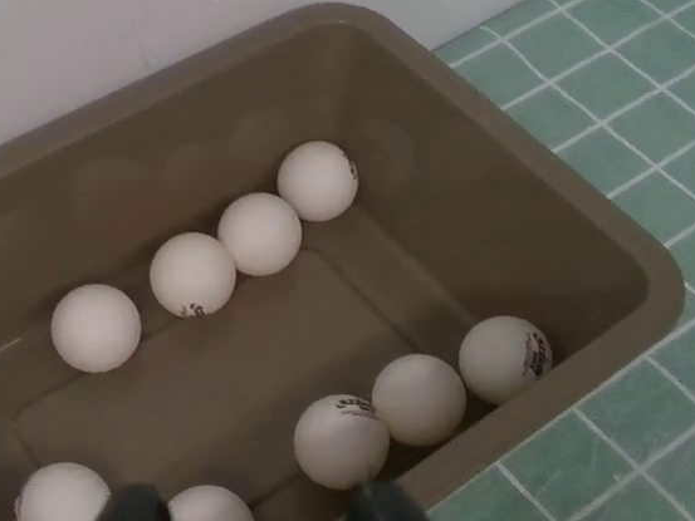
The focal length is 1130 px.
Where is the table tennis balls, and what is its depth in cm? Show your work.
Position in the image: (262, 234)
Endpoints: (240, 197), (283, 267)
Apparent size = √((283 - 240)² + (267 - 197)²) = 82 px
True size ≈ 4.0 cm
Distance from the camera = focal length × true size / apparent size = 1130 × 4.0 / 82 = 55.1 cm
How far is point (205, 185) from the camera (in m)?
0.561
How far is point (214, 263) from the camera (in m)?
0.524
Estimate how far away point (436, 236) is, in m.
0.545
